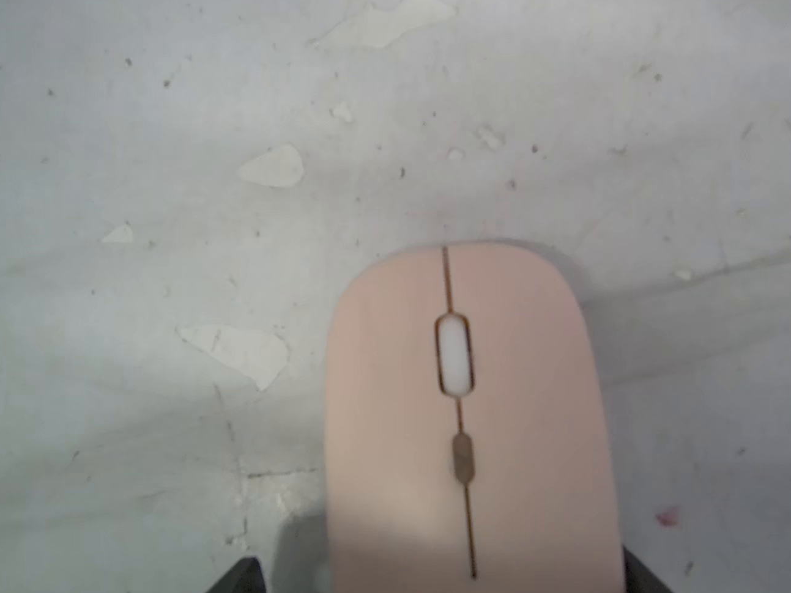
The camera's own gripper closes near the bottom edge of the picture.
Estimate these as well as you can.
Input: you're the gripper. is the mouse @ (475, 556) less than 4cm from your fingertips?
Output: yes
